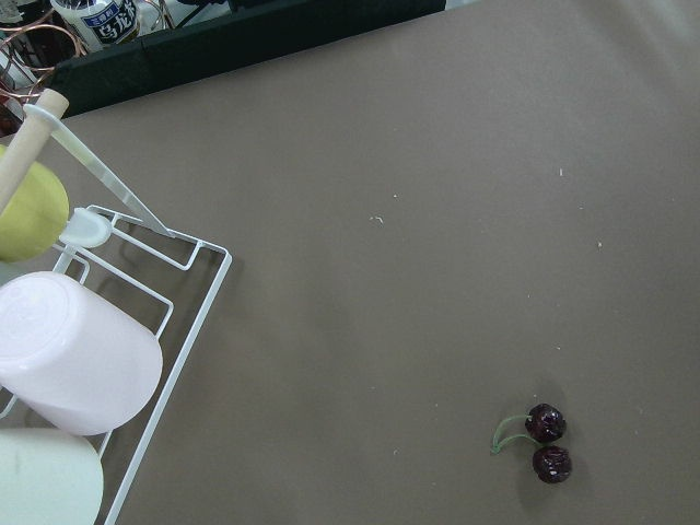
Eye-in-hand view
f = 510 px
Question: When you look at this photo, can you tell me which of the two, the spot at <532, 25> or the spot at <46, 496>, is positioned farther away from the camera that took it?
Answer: I'd go with the spot at <532, 25>.

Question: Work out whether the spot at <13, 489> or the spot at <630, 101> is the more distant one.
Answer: The spot at <630, 101> is further away.

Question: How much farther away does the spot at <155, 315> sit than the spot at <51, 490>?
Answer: Roughly 15.2 cm.

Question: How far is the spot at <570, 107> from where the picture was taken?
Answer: 46.4 cm.

